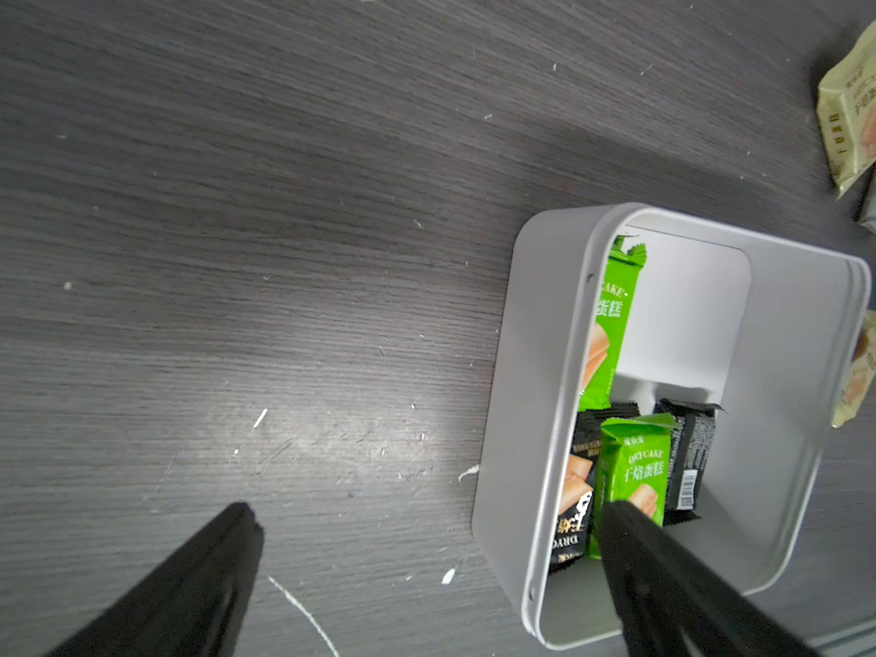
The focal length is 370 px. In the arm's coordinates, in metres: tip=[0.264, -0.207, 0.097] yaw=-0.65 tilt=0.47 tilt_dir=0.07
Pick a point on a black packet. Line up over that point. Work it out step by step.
Black packet: pixel (695, 416)
Where the gripper would land: (353, 406)
Gap right in the image ≈ 0.200 m
Gap up in the image ≈ -0.027 m
Image right, in the arm's axes = (cos(yaw), sin(yaw)) = (cos(-0.65), sin(-0.65)) = (0.796, -0.605)
Image up, in the arm's axes = (-sin(yaw), cos(yaw)) = (0.605, 0.796)
Move = gap right × image right + gap up × image up = 0.200 × (0.796, -0.605) + (-0.027) × (0.605, 0.796) = (0.143, -0.142) m
New position = tip + move = (0.264, -0.207) + (0.143, -0.142) = (0.407, -0.349) m
Length of the move = √(0.143² + (-0.142)²) = 0.202 m
Lined up already (within 0.02 m)? 0.202 ≥ 0.02, so no
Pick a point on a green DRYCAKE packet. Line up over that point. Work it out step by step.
Green DRYCAKE packet: pixel (637, 441)
Where the gripper would land: (353, 406)
Gap right in the image ≈ 0.136 m
Gap up in the image ≈ -0.024 m
Image right, in the arm's axes = (cos(yaw), sin(yaw)) = (cos(-0.65), sin(-0.65)) = (0.796, -0.605)
Image up, in the arm's axes = (-sin(yaw), cos(yaw)) = (0.605, 0.796)
Move = gap right × image right + gap up × image up = 0.136 × (0.796, -0.605) + (-0.024) × (0.605, 0.796) = (0.094, -0.101) m
New position = tip + move = (0.264, -0.207) + (0.094, -0.101) = (0.358, -0.308) m
Length of the move = √(0.094² + (-0.101)²) = 0.138 m
Lined up already (within 0.02 m)? 0.138 ≥ 0.02, so no
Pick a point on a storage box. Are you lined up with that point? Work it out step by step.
Storage box: pixel (750, 304)
Where the gripper would land: (353, 406)
Gap right in the image ≈ 0.264 m
Gap up in the image ≈ 0.033 m
Image right, in the arm's axes = (cos(yaw), sin(yaw)) = (cos(-0.65), sin(-0.65)) = (0.796, -0.605)
Image up, in the arm's axes = (-sin(yaw), cos(yaw)) = (0.605, 0.796)
Move = gap right × image right + gap up × image up = 0.264 × (0.796, -0.605) + 0.033 × (0.605, 0.796) = (0.230, -0.133) m
New position = tip + move = (0.264, -0.207) + (0.230, -0.133) = (0.494, -0.340) m
Length of the move = √(0.230² + (-0.133)²) = 0.266 m
Lined up (within 0.02 m)? 0.266 ≥ 0.02, so no
